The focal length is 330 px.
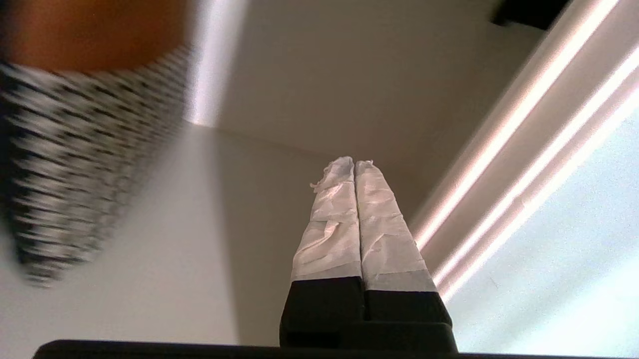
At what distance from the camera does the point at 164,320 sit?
1.044 feet

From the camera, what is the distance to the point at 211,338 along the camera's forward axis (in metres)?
0.322

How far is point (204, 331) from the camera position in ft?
1.064

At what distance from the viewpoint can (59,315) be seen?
0.280 meters
